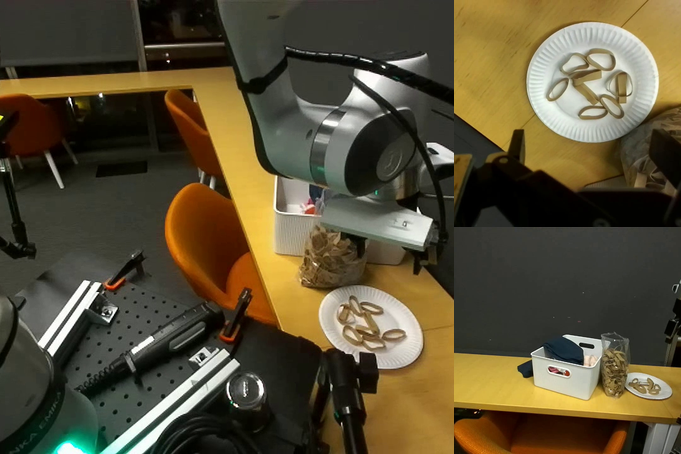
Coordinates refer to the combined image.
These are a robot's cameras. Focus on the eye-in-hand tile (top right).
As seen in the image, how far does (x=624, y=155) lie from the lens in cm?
41.7

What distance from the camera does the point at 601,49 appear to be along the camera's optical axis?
38.6 centimetres

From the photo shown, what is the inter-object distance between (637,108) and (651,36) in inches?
4.82

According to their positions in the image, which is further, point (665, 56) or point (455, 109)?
point (455, 109)

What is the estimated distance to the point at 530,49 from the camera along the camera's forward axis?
407 millimetres

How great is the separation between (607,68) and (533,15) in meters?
0.153

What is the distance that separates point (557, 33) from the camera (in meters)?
0.377

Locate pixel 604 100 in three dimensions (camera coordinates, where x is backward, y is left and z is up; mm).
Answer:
(-428, -66, 23)

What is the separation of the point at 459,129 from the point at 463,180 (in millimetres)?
468

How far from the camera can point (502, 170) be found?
0.334 feet

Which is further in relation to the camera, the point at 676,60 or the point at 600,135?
the point at 600,135

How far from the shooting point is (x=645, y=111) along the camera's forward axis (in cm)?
42.1

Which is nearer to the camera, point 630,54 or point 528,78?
point 630,54

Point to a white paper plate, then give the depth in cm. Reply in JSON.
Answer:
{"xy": [539, 94], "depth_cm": 44.4}

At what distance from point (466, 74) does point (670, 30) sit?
0.370 metres

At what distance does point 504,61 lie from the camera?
0.425m

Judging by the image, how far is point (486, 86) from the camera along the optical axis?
455 millimetres

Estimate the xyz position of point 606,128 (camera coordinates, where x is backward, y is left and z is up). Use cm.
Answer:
(-45.4, -7.5, -2.9)
